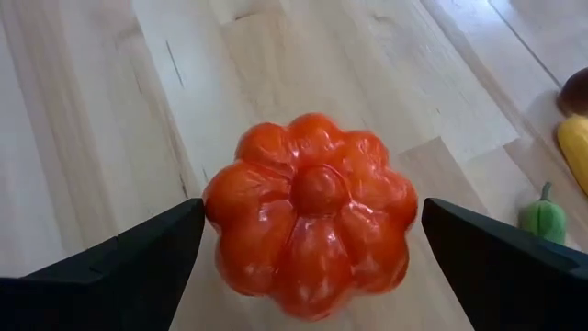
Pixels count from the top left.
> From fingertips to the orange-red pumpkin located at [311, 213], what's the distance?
1.1 centimeters
